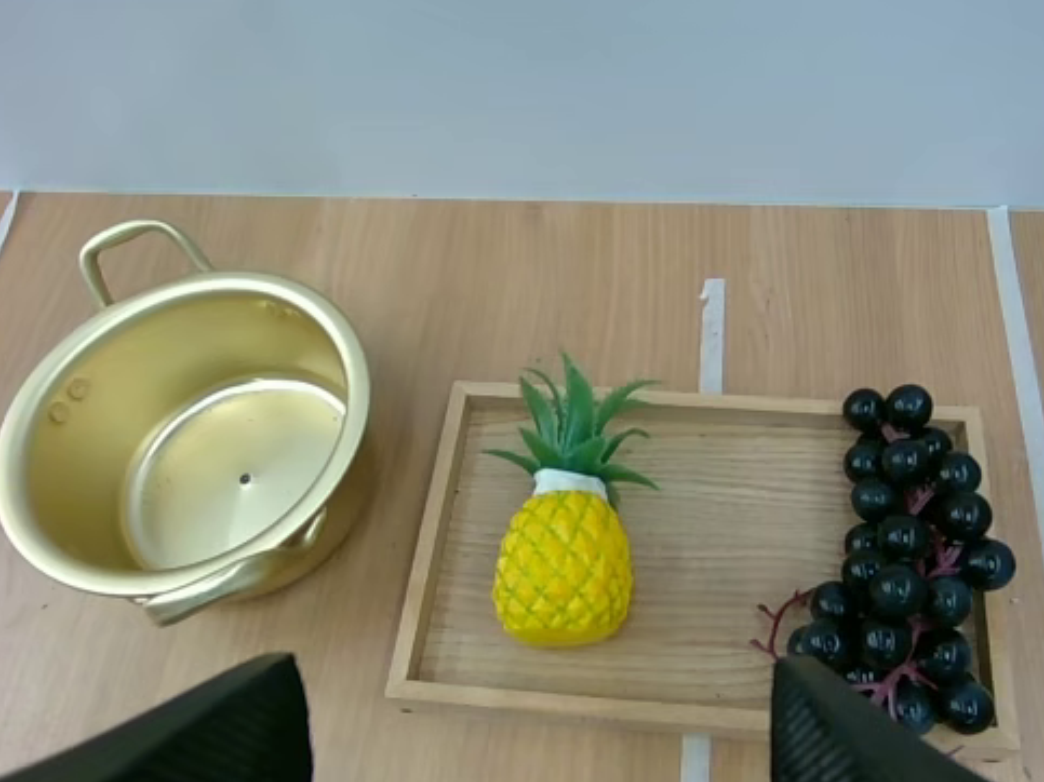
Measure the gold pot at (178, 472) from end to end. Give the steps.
Real size ≈ 16.0 cm
Endpoints: (123, 595), (268, 274)
Apparent size = √((268 - 123)² + (595 - 274)²) = 352 px
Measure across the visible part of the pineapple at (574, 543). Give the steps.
Real size ≈ 12.3 cm
Endpoints: (569, 359), (577, 644)
Apparent size = √((577 - 569)² + (644 - 359)²) = 285 px
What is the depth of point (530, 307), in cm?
47.6
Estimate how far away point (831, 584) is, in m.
0.351
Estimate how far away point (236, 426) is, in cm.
43.6
